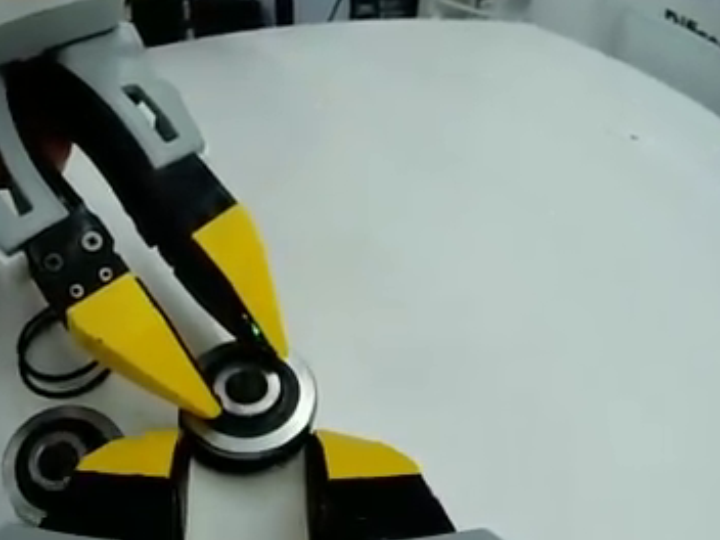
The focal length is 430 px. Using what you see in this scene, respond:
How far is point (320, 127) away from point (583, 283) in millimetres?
200

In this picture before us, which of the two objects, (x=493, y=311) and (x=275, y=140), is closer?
(x=493, y=311)

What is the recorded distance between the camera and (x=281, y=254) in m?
0.192

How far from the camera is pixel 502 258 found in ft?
0.698

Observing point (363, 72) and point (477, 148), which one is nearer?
point (477, 148)

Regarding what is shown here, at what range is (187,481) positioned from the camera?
10.6cm

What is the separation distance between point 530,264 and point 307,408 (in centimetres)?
14.4

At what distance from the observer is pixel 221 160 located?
0.245m

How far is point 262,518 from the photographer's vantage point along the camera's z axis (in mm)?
111

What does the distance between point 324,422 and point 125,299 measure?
2.97 inches

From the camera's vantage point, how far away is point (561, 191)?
27.4 centimetres

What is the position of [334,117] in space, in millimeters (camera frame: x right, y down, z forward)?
(-16, -113, 309)

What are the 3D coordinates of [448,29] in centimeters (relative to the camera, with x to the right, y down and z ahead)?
(17.0, -38.7, 63.7)

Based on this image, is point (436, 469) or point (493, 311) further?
point (493, 311)

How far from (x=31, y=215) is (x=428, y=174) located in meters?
0.221

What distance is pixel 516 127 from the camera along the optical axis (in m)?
0.345

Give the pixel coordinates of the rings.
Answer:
[62, 354]

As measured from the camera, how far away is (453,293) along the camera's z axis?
190 millimetres
